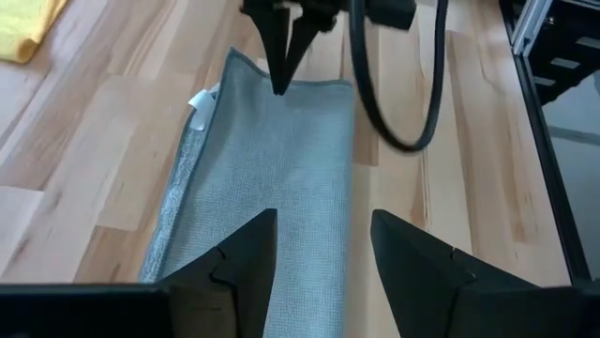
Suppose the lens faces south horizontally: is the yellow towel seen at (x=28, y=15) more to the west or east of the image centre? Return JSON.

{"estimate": "east"}

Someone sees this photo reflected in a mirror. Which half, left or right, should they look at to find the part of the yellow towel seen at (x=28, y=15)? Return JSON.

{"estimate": "right"}

